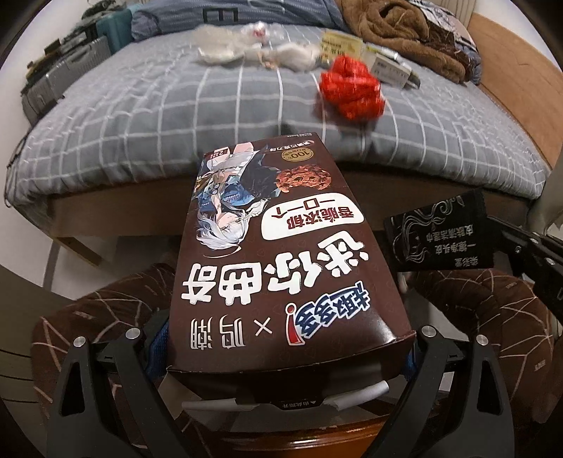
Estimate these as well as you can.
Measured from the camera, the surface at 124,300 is twenty-three centimetres away.
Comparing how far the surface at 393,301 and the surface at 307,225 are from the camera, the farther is the surface at 307,225.
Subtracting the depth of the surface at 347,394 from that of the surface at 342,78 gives ten centimetres.
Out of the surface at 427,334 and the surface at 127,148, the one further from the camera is the surface at 127,148.
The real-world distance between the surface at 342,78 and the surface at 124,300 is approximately thirty-seven centimetres.
